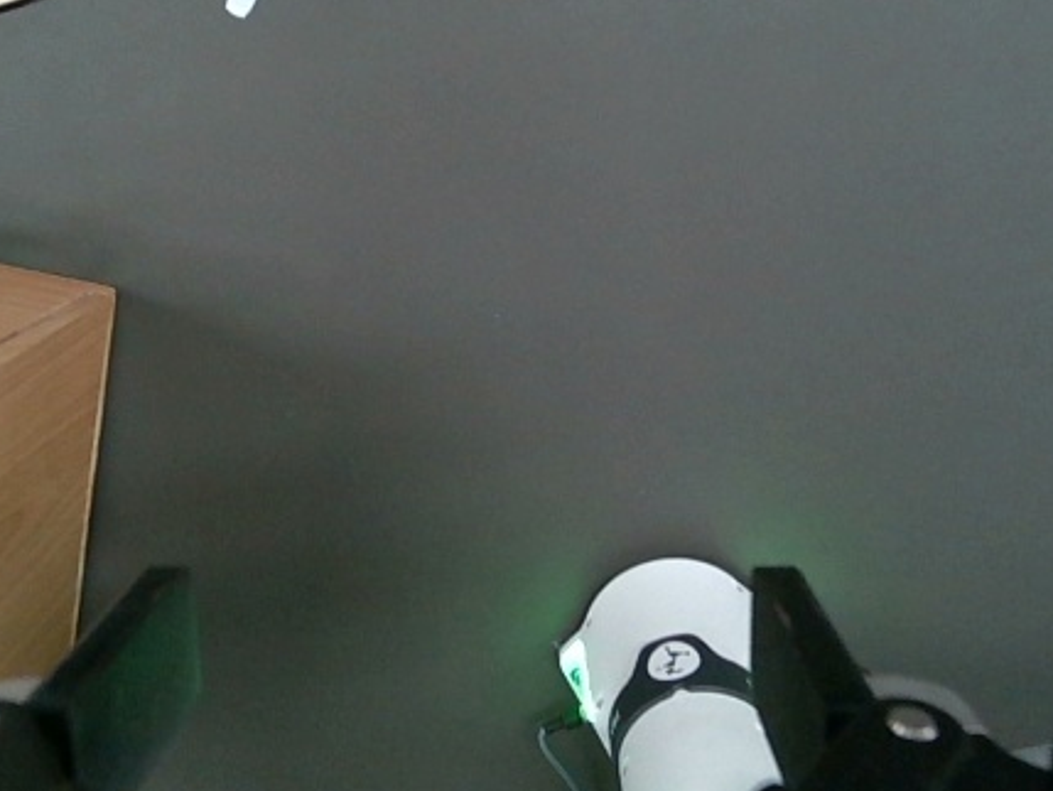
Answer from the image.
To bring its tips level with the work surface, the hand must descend 55 centimeters.
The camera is 69 centimeters above the work surface.
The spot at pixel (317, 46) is 0 centimeters above the work surface.
